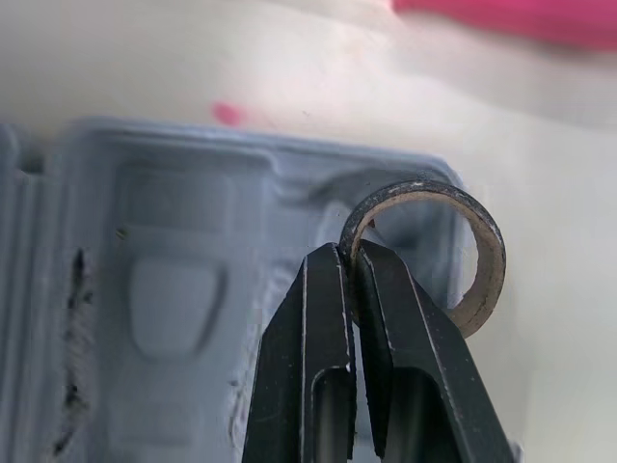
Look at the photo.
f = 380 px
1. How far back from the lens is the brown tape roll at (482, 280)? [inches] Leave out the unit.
4.0
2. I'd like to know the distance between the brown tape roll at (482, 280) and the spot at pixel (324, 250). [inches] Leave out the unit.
1.8
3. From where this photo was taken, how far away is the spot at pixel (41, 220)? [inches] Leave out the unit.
4.1
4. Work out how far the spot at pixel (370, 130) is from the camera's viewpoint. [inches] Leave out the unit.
5.2
